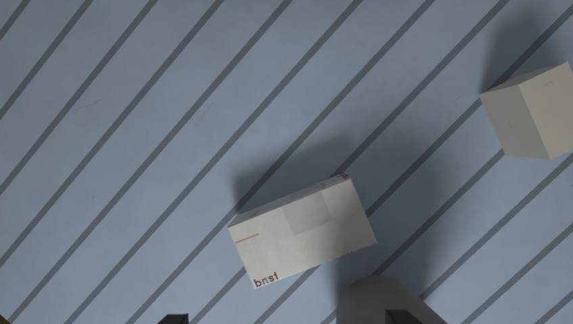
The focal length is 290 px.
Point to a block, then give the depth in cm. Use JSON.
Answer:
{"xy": [534, 112], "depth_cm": 16.5}

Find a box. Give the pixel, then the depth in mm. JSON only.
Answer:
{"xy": [301, 230], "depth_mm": 187}

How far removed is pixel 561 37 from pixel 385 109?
4.93 inches

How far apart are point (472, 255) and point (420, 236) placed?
0.132ft

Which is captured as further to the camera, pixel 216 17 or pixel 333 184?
pixel 216 17

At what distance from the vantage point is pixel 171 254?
0.225m

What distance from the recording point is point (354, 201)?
18.4 centimetres

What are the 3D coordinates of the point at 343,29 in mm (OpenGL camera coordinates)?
(40, 94, -203)

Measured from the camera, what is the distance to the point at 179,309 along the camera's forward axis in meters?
0.229

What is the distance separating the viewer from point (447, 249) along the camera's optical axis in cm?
21.1

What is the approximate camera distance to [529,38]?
0.643 ft

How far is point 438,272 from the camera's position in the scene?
21.3cm

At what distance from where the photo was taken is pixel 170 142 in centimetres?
21.8

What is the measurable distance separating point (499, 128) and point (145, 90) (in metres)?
0.255

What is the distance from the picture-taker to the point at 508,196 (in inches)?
8.10

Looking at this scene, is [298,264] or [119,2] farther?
[119,2]

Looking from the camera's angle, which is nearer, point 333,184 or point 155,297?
point 333,184

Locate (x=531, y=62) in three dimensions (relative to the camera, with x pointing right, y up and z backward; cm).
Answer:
(16.9, 6.8, -19.7)

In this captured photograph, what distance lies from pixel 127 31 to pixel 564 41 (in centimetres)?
30.8
